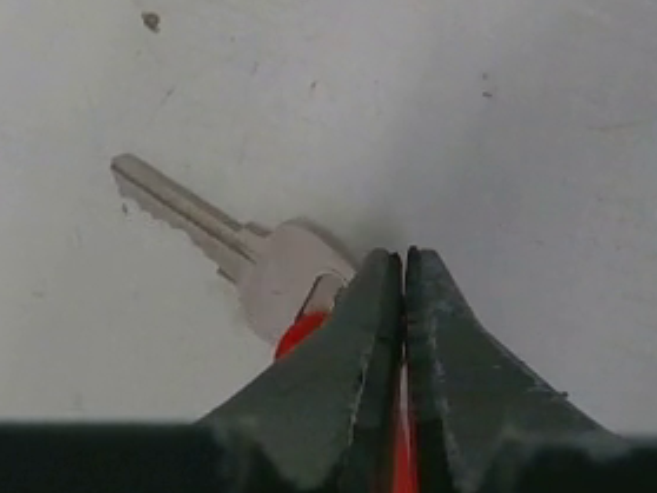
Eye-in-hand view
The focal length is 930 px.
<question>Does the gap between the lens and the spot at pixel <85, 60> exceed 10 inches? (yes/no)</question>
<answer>no</answer>
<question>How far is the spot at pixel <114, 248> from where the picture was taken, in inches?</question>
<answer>roughly 7.0 inches</answer>
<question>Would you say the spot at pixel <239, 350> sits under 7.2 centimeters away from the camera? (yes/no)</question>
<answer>no</answer>
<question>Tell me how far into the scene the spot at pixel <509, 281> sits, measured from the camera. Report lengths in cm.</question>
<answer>roughly 15.5 centimeters</answer>
